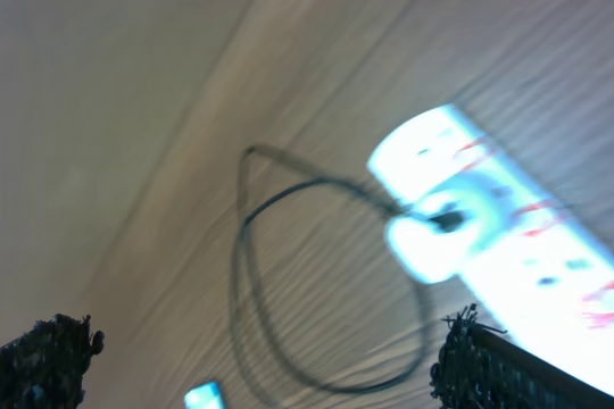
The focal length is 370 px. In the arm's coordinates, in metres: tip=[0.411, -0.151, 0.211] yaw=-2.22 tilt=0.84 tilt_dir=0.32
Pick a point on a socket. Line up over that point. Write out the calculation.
Socket: at (523, 250)
Going straight down, the gripper lands at: (461, 265)
Error right in the picture ≈ 0.028 m
Error up in the picture ≈ 0.008 m
Picture right, in the arm's axes = (cos(yaw), sin(yaw)) = (cos(-2.22), sin(-2.22)) = (-0.605, -0.797)
Picture up, in the arm's axes = (-sin(yaw), cos(yaw)) = (0.797, -0.605)
Move = error right × picture right + error up × picture up = 0.028 × (-0.605, -0.797) + 0.008 × (0.797, -0.605) = (-0.011, -0.027) m
Target = tip + move = (0.411, -0.151) + (-0.011, -0.027) = (0.400, -0.178) m
Length of the move = √((-0.011)² + (-0.027)²) = 0.029 m
Lined up to begin with (within 0.02 m)? 0.029 ≥ 0.02, so no
